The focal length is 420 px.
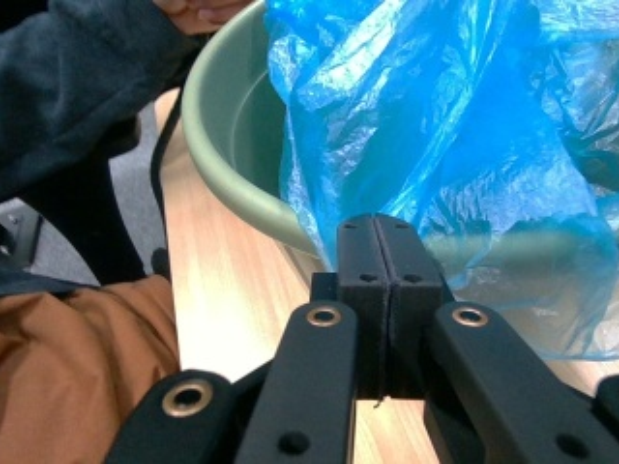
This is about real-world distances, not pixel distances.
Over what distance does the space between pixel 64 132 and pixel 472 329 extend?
0.419 m

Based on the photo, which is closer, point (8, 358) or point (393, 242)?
point (393, 242)

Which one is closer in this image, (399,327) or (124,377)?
(399,327)

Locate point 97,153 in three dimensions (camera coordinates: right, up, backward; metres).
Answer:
(-0.217, 0.081, -0.441)

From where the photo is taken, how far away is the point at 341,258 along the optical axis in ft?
0.288

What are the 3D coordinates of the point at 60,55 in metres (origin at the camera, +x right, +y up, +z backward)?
(-0.203, 0.145, -0.352)

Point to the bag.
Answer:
[463, 116]

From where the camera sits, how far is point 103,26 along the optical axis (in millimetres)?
341

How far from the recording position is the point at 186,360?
323 mm

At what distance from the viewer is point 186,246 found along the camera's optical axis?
0.399 meters

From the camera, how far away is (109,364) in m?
0.341

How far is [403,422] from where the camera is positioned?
26.2 cm

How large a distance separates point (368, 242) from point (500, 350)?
0.039m

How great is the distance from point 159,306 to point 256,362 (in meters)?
0.148

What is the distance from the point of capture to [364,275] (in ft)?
0.267

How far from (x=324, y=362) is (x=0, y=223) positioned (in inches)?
77.80

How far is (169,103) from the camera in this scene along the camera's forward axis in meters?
0.567
